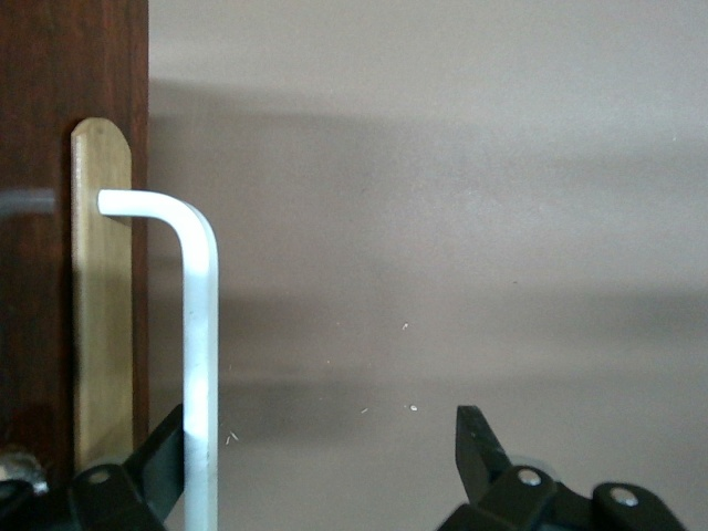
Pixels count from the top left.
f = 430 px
From the camera, how far is the spot at pixel <220, 125>?
~269 mm.
If I'm looking through this camera, how far away is the spot at pixel <126, 77>?
~139 mm.
Depth estimate for the handle near <200, 333>, please.
~127 mm.
From the camera's point of view, which is nearer: the spot at pixel <59, 66> or the spot at pixel <279, 63>?
The spot at pixel <59, 66>.
How far away does the spot at pixel <645, 313> sit from the point where this was shot?
~277 mm.
